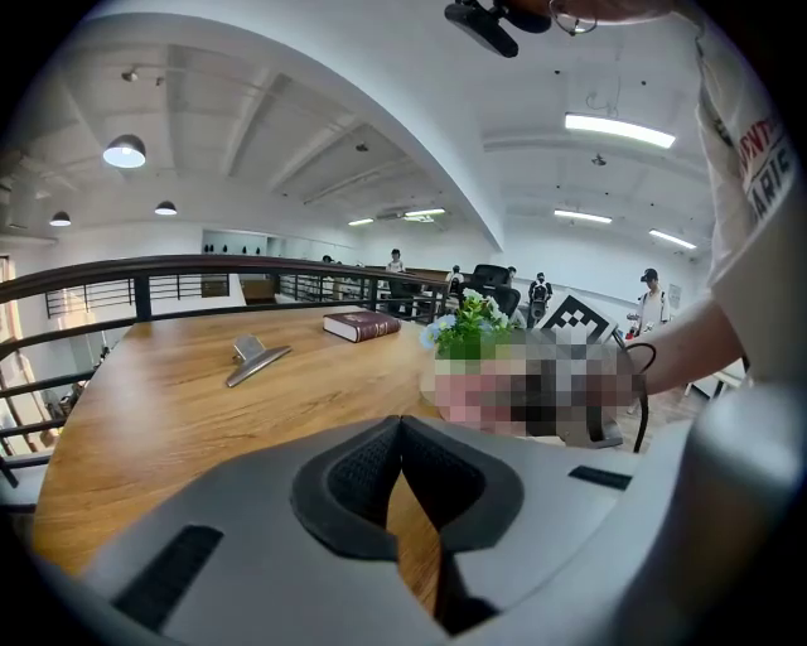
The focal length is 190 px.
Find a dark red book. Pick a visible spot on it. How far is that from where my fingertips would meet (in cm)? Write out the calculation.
Where the fingertips would meet: at (412, 411), depth ~ 11.0 cm
Dark red book: at (361, 326), depth ~ 52.1 cm
Ahead = object depth - fingertip depth = 52.1 - 11.0 = 41.1 cm
Right of the fingertips ~ -11.2 cm
Down from the fingertips ~ -4.6 cm
Total distance = sqrt(ahead**2 + right**2 + down**2) = sqrt(41.1**2 + (-11.2)**2 + (-4.6)**2) = 42.8 cm
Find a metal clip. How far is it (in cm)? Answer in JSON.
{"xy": [252, 357], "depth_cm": 30.2}
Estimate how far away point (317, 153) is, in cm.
291.1
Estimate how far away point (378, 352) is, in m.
0.468
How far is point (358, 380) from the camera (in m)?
0.331
